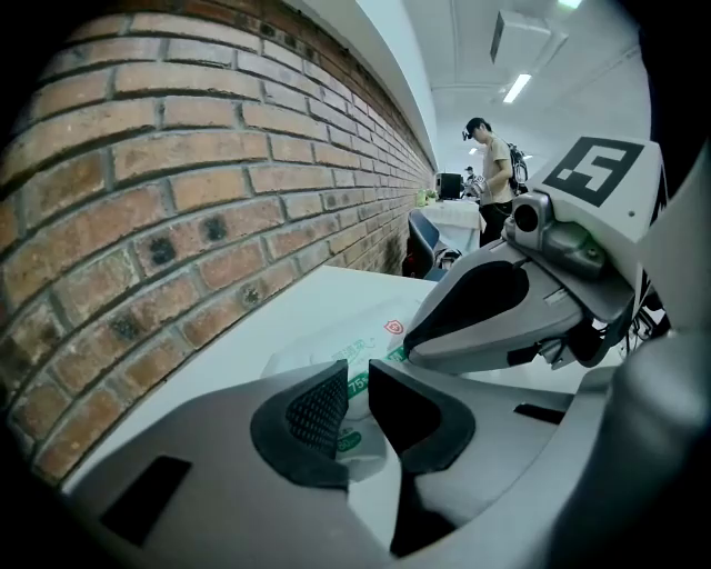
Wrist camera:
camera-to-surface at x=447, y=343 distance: 8.7 cm
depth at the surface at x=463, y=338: 8.2 cm
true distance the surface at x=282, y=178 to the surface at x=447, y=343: 35.7 cm
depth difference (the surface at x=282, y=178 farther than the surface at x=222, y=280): 6.1 cm
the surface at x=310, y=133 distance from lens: 30.6 cm
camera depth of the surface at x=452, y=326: 9.3 cm
